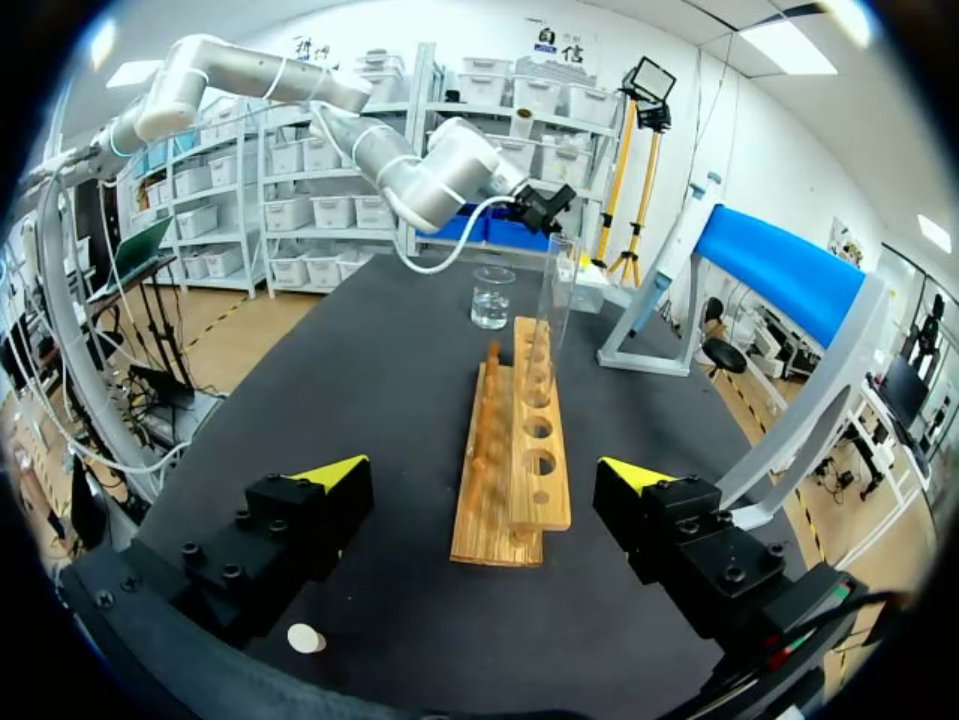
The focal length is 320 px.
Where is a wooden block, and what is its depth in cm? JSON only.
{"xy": [537, 479], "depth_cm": 17.7}
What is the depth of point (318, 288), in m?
2.042
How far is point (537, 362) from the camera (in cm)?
22.0
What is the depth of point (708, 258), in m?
0.274
